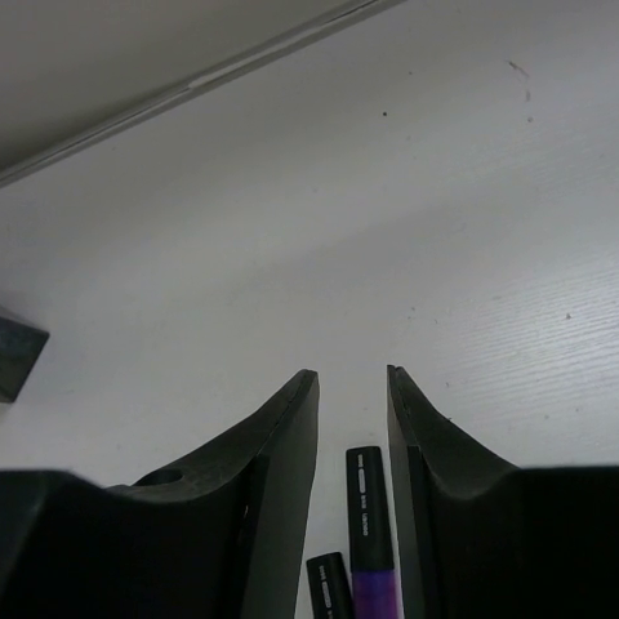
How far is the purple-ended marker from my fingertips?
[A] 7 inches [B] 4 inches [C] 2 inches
[A]
